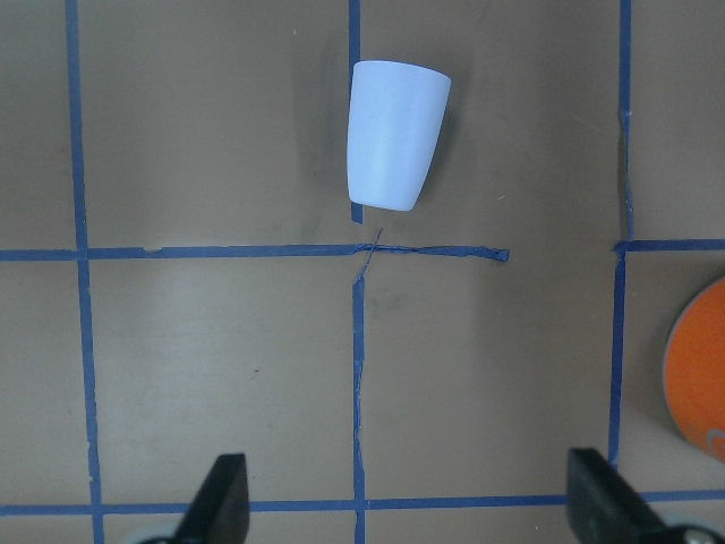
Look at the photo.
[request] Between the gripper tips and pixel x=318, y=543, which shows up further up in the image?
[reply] the gripper tips
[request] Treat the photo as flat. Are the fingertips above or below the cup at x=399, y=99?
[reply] below
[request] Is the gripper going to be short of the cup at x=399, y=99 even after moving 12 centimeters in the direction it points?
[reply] yes
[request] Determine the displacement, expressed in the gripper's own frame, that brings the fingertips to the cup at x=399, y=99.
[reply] 1.2 centimeters right, 16.3 centimeters up, 25.2 centimeters forward
